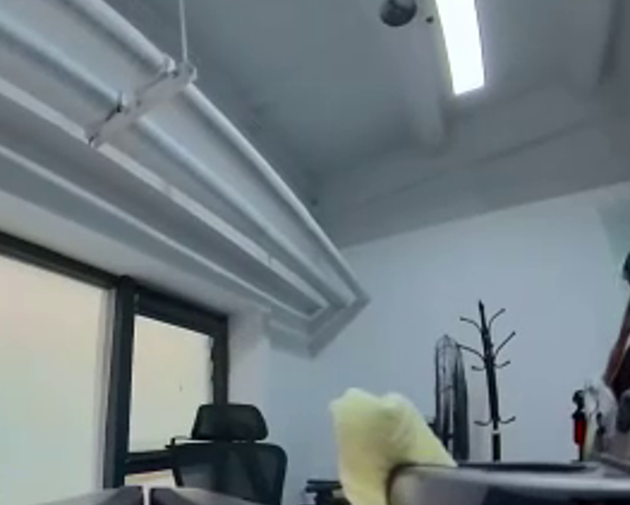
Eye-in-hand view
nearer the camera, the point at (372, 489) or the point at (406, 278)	point at (372, 489)
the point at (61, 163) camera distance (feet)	3.4
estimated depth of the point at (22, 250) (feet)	3.5
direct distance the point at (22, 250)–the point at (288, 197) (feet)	3.8
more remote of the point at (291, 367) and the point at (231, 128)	point at (291, 367)
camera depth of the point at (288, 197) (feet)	5.4
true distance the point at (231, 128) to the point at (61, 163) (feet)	2.0
